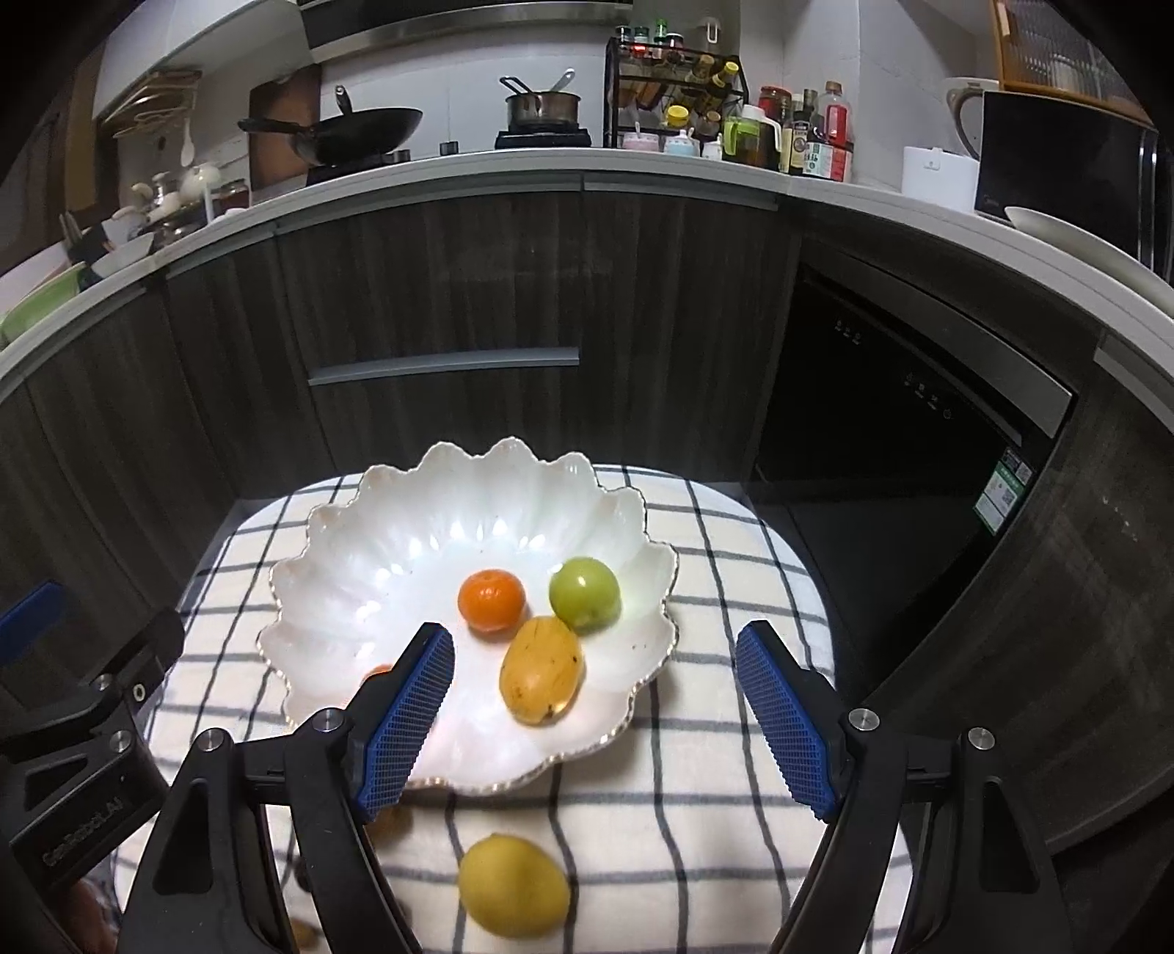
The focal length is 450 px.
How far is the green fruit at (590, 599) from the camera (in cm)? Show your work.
True size ~ 5.2 cm
Opposite edges: (560, 569), (613, 623)
Apparent size = sqrt((613 - 560)**2 + (623 - 569)**2) = 76 px
Depth = focal length * true size / apparent size = 450 * 5.2 / 76 = 30.8 cm
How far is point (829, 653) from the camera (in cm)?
30.5
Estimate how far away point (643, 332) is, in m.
0.814
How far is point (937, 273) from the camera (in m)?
0.365
